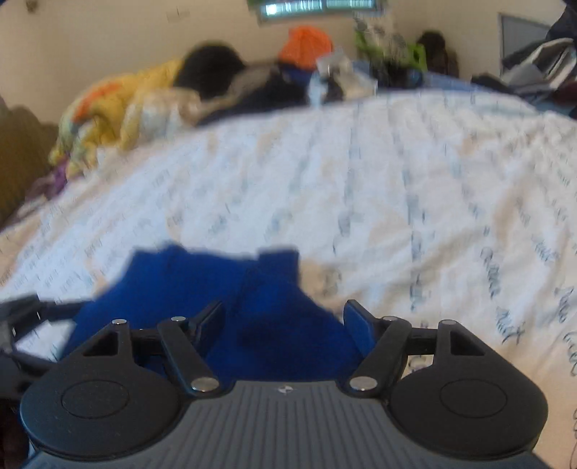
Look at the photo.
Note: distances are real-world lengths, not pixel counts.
- point (x=413, y=142) to point (x=275, y=263) dist: 11.1 inches
- point (x=366, y=37) depth: 66.9 inches
- point (x=413, y=142) distance to camera: 13.1 inches
